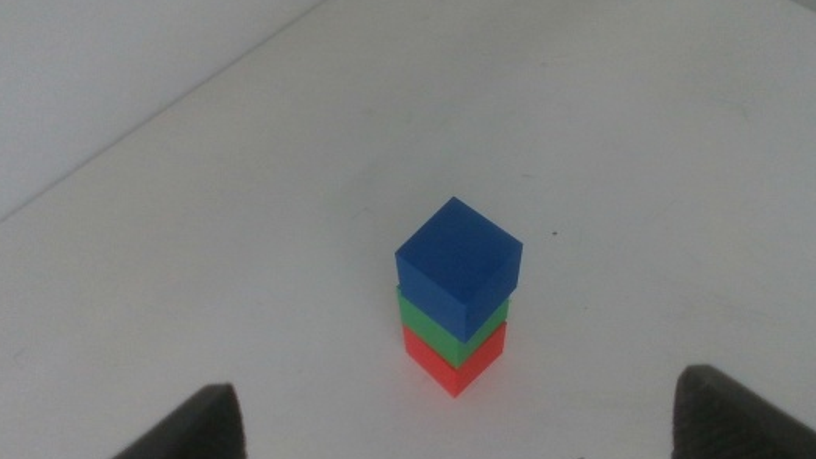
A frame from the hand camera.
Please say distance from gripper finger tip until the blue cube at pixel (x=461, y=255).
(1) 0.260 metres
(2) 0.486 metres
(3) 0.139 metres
1
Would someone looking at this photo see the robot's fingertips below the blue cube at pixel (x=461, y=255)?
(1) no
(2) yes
2
